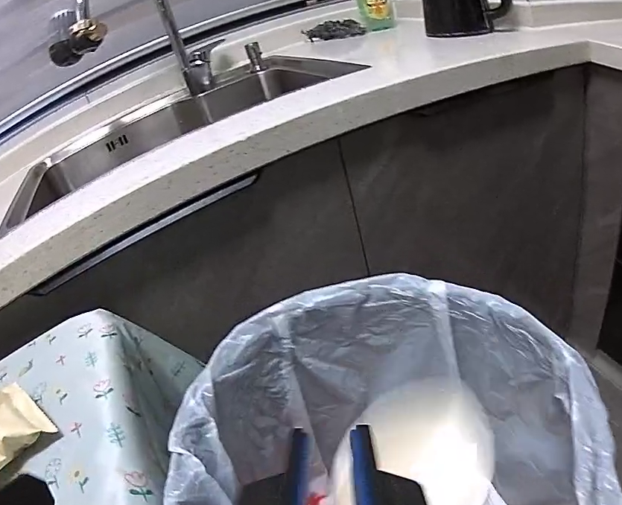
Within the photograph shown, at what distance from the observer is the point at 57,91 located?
878 mm

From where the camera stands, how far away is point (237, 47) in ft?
3.119

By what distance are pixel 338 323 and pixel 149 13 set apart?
92.5 cm

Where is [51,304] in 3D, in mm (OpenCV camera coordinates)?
(-297, 48, 468)

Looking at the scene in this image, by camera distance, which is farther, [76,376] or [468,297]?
[76,376]

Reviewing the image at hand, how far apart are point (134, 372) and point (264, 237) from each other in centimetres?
25.7

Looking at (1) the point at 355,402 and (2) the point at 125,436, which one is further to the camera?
(1) the point at 355,402

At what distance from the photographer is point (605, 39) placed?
2.054ft

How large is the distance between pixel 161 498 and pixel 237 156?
1.168 ft

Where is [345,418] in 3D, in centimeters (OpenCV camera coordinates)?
(2.8, 13.8, 36.8)

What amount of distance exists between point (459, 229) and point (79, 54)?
67.0 centimetres

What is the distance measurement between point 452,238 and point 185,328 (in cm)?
42.2

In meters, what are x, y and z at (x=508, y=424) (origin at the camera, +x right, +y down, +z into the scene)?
(0.149, 0.125, 0.307)

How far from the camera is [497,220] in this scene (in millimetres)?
733

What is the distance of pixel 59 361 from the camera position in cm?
35.9

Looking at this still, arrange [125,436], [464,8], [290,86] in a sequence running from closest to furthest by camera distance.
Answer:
[125,436] → [464,8] → [290,86]

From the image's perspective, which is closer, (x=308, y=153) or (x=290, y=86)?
(x=308, y=153)

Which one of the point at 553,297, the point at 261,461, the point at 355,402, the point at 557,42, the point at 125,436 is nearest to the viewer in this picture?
the point at 125,436

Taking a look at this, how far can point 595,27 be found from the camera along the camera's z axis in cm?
72.9

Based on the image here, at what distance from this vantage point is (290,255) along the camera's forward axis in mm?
592

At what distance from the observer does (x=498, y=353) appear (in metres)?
0.284

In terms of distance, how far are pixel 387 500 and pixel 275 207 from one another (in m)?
0.483

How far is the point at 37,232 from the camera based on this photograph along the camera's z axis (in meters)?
0.460
